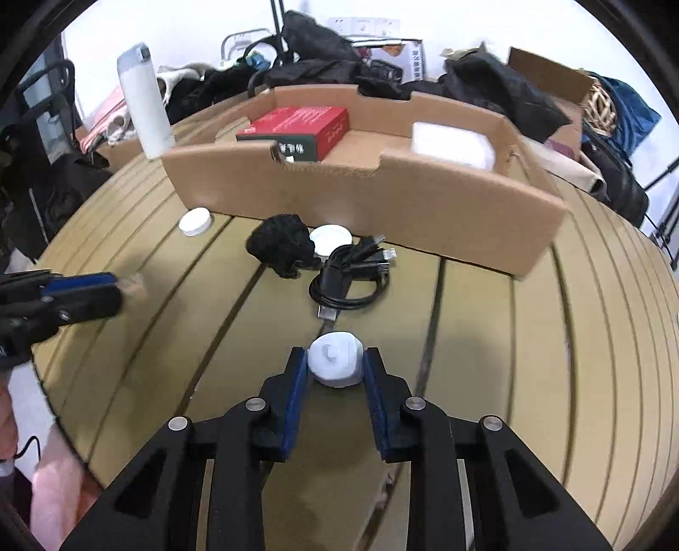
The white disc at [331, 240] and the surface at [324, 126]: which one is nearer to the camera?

the white disc at [331, 240]

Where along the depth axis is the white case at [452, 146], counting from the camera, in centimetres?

20.7 centimetres

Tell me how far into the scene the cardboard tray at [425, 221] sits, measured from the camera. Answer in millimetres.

156 millimetres

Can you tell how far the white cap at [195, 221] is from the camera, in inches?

7.9 inches

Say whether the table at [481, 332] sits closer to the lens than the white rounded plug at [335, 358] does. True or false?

false

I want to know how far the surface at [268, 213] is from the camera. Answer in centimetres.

19.8 centimetres

